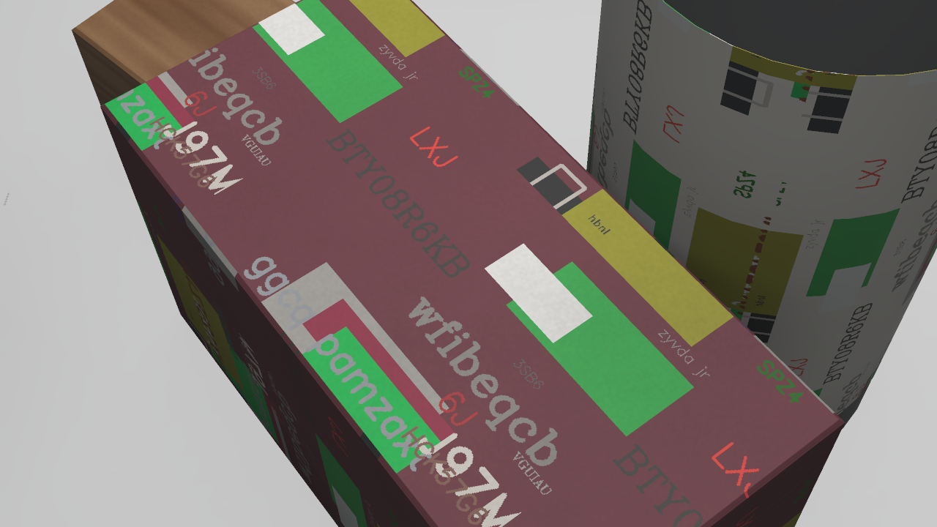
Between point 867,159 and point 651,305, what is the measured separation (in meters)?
0.045

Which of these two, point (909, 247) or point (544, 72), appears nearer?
point (909, 247)

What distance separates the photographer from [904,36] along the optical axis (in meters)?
0.175

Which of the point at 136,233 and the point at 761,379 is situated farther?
the point at 136,233

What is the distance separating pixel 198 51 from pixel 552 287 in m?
0.124

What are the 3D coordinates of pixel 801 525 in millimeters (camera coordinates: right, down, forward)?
(71, 56, 282)

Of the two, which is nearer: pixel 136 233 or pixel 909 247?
pixel 909 247

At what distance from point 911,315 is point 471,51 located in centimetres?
13.5

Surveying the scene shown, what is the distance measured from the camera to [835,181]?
0.661 feet

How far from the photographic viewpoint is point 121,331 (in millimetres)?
312

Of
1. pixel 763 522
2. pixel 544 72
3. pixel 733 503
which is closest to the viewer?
pixel 733 503

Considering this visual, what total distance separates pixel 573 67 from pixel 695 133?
155 mm

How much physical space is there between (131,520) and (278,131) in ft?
0.321

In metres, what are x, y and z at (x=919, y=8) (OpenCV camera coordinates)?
(0.059, -0.033, 0.171)

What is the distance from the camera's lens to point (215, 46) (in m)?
0.257

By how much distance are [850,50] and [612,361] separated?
6.6cm

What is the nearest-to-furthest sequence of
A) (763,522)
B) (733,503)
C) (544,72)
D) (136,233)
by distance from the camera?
(733,503) < (763,522) < (136,233) < (544,72)

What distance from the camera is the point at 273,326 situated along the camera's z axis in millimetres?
222

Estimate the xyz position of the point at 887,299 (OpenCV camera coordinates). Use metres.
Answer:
(0.077, 0.007, 0.240)

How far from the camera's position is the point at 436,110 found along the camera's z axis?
247 mm

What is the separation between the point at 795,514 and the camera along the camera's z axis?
0.780 feet

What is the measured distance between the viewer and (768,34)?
0.180 meters

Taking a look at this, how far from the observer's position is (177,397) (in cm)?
30.2
